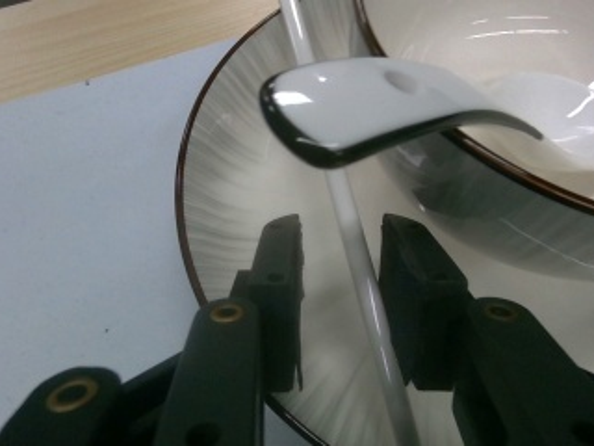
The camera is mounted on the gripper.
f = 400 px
- Does the surface at column 533, row 67 appear closer to the camera than the surface at column 117, row 134 in this picture?
- yes
- In this picture, how far from the camera is the surface at column 65, row 329 (m)? Tell me briefly.
- Somewhere near 0.130 m.
- Tell me the distance from the viewpoint to the surface at column 160, row 116. In m, please. Tell me briefly.
- Its depth is about 0.167 m.
